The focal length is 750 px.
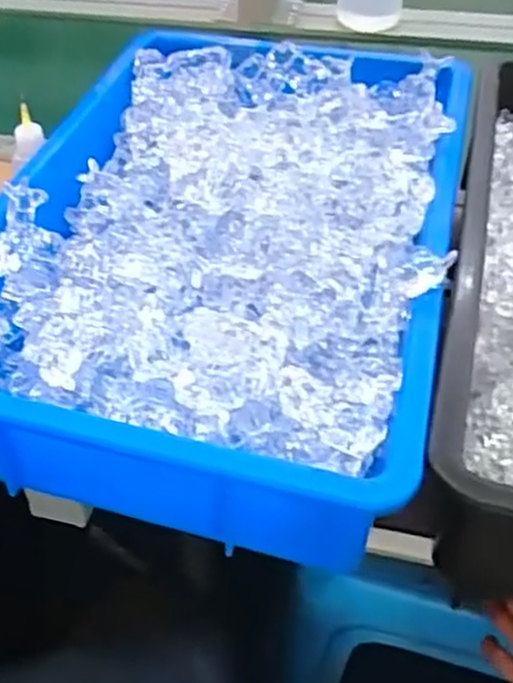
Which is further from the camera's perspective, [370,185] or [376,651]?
[376,651]

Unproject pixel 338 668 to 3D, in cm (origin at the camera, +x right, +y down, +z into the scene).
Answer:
(8.0, 32.9, 79.2)

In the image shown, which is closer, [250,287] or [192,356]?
[192,356]

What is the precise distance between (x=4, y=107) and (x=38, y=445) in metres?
0.836

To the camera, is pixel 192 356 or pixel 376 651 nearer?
pixel 192 356

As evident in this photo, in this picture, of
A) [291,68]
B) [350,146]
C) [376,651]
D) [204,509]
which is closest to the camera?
[204,509]

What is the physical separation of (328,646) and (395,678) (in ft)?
0.566

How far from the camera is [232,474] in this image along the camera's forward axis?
323 mm

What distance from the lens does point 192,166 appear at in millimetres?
515

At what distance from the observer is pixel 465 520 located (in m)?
0.327

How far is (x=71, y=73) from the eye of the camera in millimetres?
989

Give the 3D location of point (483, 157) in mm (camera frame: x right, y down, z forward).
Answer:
(159, -130, 534)

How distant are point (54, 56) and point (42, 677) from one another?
0.776 metres

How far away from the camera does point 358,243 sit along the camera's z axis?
43.3 centimetres

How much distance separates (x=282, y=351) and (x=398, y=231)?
0.103m

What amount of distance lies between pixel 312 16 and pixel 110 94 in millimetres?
433

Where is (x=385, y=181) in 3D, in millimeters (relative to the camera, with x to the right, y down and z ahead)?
(80, -101, 470)

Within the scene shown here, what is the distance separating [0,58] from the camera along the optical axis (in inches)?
39.67

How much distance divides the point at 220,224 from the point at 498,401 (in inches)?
8.15

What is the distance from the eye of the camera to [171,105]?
21.71 inches

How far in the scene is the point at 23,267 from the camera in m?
0.436

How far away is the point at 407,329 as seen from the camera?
386 mm

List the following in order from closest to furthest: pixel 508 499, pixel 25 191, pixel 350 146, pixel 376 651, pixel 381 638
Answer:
pixel 508 499 → pixel 25 191 → pixel 350 146 → pixel 381 638 → pixel 376 651
